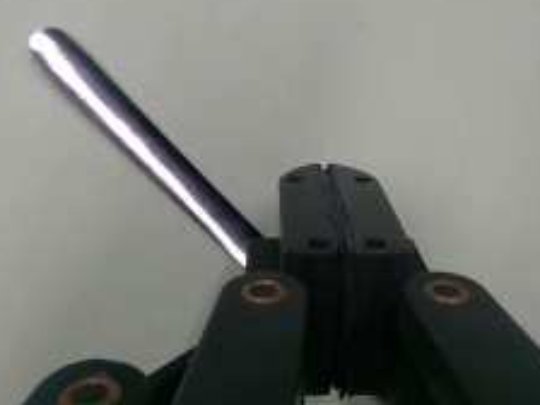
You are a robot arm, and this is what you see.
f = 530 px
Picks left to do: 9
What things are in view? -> A dark robot gripper, a shiny metal handle-like object and a plain grey surface are in view.
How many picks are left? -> 9 picks
Work out how far the surface at x=153, y=309 is from the camera's viewpoint. I need it in millimetres. -> 109 millimetres
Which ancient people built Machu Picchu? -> Machu Picchu was built by the Inca.
I'm trying to tell which is farther from the camera, the surface at x=230, y=297 or the point at x=141, y=145. -> the point at x=141, y=145
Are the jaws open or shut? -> The jaws are shut, with only a thin seam between them.
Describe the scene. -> A dark gripper with copper-coloured rings at its joints reaches in from the bottom of the view. A shiny metal object with a rounded end sticks out to the upper left from beside it. The background is a plain, pale grey surface.
